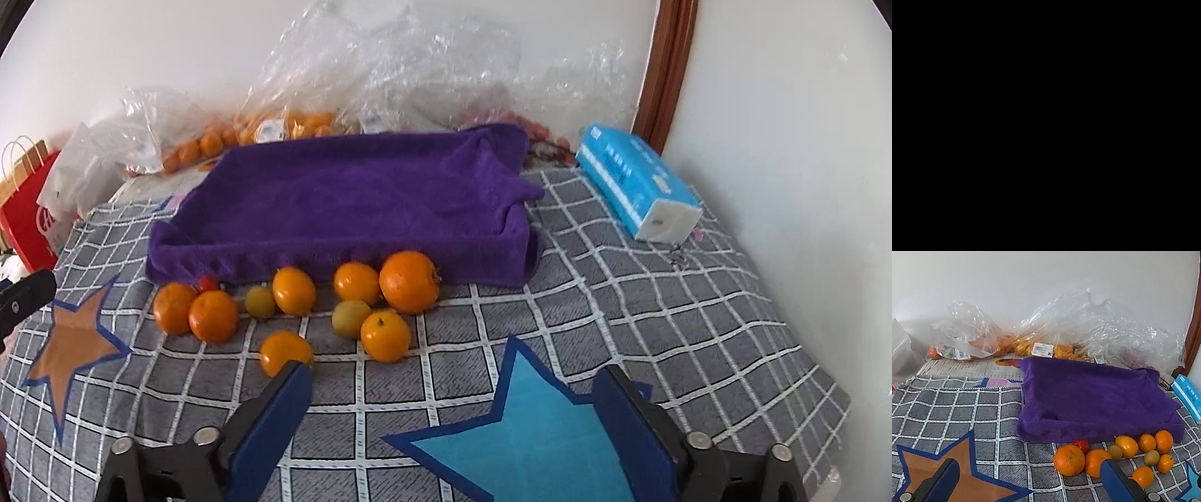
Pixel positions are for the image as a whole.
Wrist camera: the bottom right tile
Prompt: How far is the purple towel at (1095, 398) away from pixel (932, 425)? No need to be exact.
Response: Best guess: 311 mm.

Prompt: For the log: distance between pixel (1108, 333) and pixel (1097, 331)? No need to be exact.
Response: My estimate is 31 mm.

Prompt: Nearer to camera: the purple towel at (1095, 398), or pixel (1108, 333)?
Response: The purple towel at (1095, 398).

Prompt: Which one's nearer, pixel (1097, 331) or pixel (894, 462)?
Response: Pixel (894, 462), I think.

Prompt: In the actual world, pixel (1090, 296) is how far from pixel (1079, 404)? No need to be exact.
Response: They're about 281 mm apart.

Prompt: depth of pixel (932, 425)
No need to be exact.
Response: About 227 mm.

